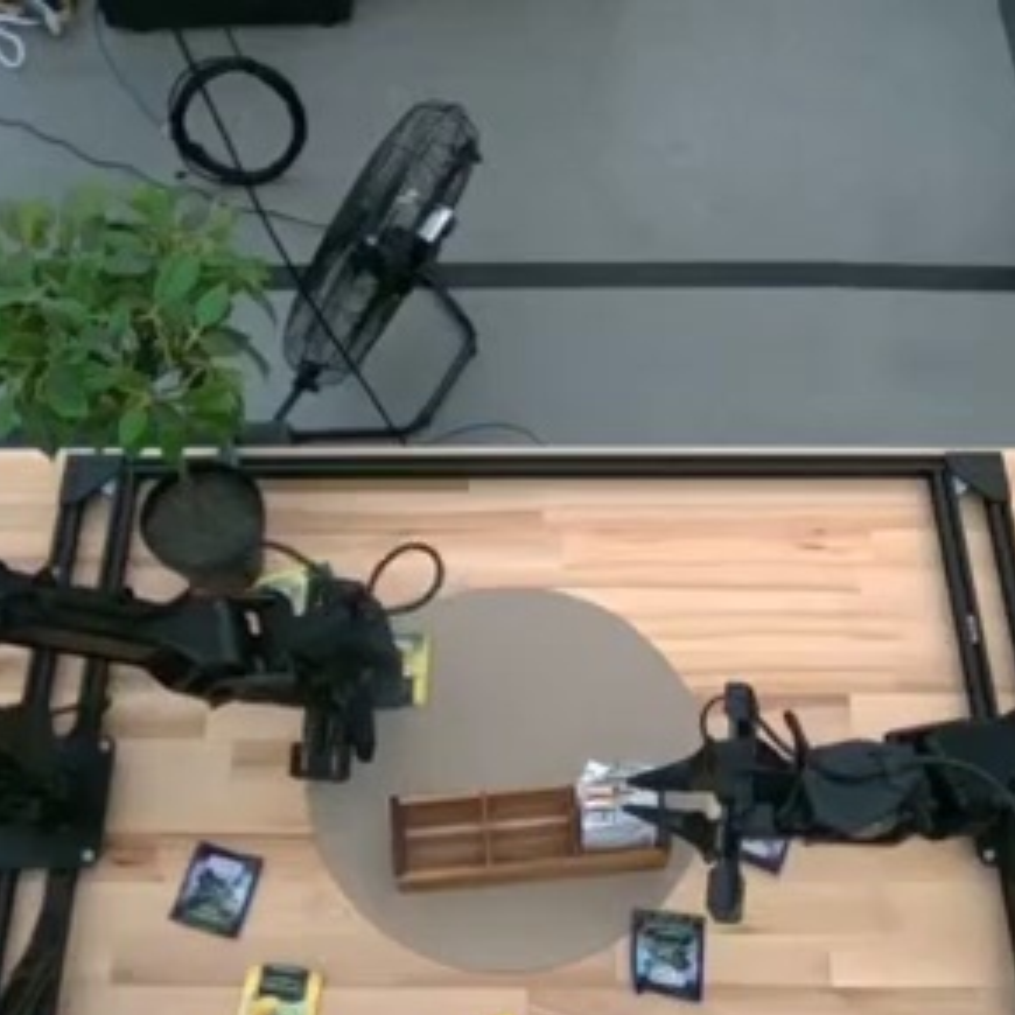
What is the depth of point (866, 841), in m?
0.82
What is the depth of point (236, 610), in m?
0.86
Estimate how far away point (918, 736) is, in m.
0.83
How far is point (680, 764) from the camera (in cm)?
88.3
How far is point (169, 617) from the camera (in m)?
0.81
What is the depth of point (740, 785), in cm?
78.8
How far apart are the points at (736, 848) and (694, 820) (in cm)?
3.8
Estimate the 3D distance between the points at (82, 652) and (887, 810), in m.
0.56
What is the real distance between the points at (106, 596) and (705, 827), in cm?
46.9
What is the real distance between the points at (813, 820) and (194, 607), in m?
0.49
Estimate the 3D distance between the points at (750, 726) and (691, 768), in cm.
5.7
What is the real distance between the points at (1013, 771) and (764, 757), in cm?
16.8
